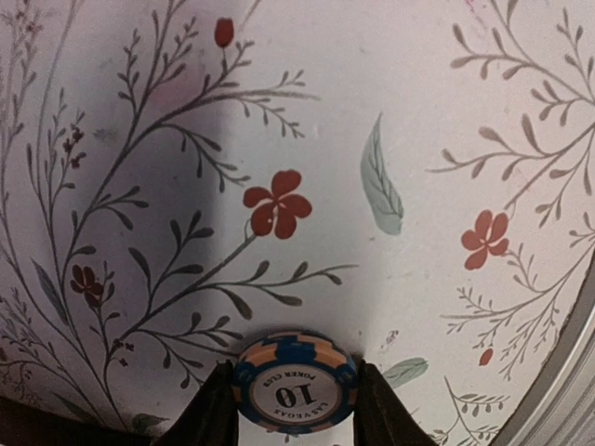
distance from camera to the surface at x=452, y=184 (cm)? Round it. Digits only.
8
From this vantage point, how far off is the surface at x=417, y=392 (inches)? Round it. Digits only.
4
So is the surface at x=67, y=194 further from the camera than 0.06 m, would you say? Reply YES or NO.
YES.
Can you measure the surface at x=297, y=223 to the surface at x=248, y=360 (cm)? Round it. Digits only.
4
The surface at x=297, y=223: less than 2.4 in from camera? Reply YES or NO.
NO.
